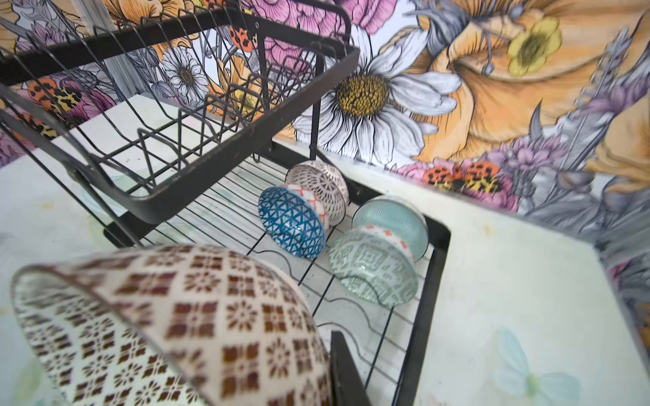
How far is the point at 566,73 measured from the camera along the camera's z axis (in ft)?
1.078

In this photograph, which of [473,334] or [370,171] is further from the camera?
[370,171]

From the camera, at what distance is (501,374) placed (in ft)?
0.990

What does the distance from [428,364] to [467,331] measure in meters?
0.081

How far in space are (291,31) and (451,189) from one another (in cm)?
44.6

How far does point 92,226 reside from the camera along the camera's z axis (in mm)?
375

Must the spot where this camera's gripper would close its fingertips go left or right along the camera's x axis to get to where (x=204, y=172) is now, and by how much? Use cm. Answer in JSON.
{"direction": "left", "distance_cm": 6.3}

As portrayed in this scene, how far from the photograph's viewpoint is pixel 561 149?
39.4 cm

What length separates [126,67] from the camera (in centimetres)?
60.4

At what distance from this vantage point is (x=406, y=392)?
0.240m

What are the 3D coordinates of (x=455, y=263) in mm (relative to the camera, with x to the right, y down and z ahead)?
(238, 78, 394)

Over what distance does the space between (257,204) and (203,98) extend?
38.1 centimetres

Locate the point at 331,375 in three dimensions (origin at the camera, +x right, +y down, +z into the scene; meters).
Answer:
(0.004, 0.048, 0.073)

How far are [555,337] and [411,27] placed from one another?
0.489m

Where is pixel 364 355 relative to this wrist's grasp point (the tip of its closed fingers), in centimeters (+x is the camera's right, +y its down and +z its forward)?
(5.8, 11.3, 18.9)

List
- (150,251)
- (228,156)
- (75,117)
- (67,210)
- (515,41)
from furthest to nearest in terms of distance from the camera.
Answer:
1. (75,117)
2. (67,210)
3. (515,41)
4. (228,156)
5. (150,251)

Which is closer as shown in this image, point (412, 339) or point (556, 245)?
point (412, 339)

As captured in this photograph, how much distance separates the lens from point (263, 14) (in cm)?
41.5

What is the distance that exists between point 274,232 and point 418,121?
0.343 m

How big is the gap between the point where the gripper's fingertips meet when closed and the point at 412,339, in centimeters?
25.1

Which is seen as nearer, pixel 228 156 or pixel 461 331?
pixel 228 156

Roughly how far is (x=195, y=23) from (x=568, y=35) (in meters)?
0.482

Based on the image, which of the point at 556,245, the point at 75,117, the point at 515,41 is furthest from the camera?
the point at 75,117

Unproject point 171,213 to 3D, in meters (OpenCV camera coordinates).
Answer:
(-0.077, -0.001, 0.119)

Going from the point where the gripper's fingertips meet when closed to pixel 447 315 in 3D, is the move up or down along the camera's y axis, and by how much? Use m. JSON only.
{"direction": "down", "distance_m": 0.090}

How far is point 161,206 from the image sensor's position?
11.4cm

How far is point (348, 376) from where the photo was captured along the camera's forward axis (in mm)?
69
